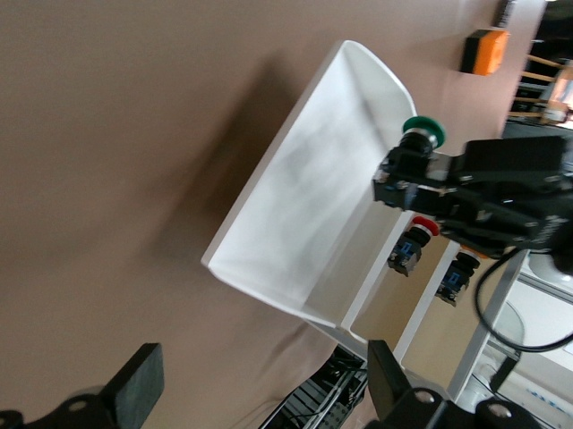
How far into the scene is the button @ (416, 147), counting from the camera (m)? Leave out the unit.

0.317

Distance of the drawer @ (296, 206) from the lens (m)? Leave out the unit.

0.392

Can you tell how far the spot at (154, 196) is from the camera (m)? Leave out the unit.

0.332

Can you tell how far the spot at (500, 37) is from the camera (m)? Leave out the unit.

0.758

